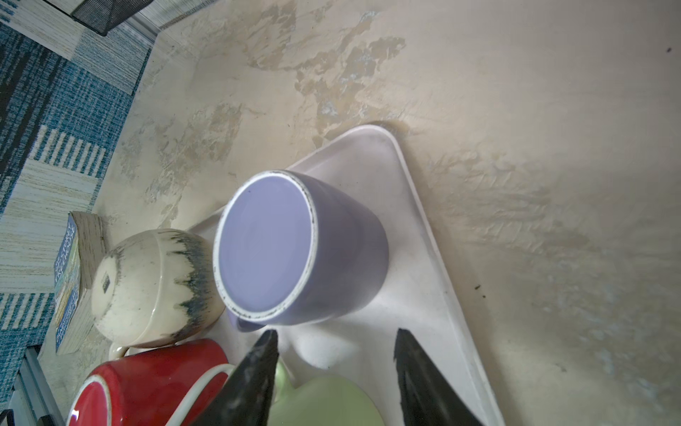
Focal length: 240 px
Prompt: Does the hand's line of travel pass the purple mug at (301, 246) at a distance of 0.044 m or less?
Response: yes

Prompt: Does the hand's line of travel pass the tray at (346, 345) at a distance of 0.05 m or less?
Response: no

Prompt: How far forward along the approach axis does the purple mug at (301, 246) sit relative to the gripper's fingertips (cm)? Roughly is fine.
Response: ~3 cm

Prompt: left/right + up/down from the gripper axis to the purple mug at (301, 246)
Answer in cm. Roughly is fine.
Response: left by 1 cm, up by 2 cm

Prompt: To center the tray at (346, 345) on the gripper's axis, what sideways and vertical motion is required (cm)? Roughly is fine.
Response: right by 1 cm, down by 8 cm

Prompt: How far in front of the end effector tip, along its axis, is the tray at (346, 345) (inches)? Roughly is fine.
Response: ~2 in

